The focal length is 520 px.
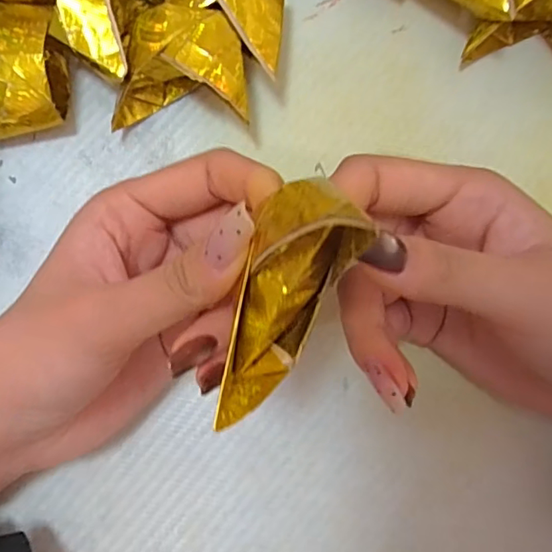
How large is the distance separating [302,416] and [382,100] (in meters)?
0.14

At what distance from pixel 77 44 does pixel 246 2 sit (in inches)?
2.77

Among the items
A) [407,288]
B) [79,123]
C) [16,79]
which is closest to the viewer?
[407,288]

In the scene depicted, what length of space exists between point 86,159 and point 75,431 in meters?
0.12

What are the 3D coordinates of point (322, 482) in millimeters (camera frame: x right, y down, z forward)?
(19, 86, 217)

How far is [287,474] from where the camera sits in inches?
8.56

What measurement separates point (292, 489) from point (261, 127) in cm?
15.6

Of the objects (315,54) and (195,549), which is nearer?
(195,549)

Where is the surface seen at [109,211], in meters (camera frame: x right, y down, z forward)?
(-0.054, -0.021, 0.168)

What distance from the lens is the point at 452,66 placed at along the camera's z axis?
0.24 m

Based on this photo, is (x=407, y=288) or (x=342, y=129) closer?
(x=407, y=288)

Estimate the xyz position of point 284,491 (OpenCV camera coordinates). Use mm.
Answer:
(4, 90, 217)

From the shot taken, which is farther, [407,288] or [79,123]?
[79,123]

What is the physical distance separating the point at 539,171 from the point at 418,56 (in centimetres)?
7.5

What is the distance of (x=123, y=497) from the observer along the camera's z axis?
215 mm

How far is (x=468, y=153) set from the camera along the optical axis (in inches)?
9.23

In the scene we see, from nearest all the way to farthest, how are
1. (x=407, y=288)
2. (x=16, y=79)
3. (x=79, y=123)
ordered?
(x=407, y=288) < (x=16, y=79) < (x=79, y=123)

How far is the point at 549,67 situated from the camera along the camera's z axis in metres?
0.24

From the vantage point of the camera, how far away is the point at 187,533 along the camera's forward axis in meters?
0.21

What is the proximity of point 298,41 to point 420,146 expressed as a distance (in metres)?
0.07

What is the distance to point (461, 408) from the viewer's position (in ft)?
0.73

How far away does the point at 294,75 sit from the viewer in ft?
0.77

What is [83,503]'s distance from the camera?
0.699 feet
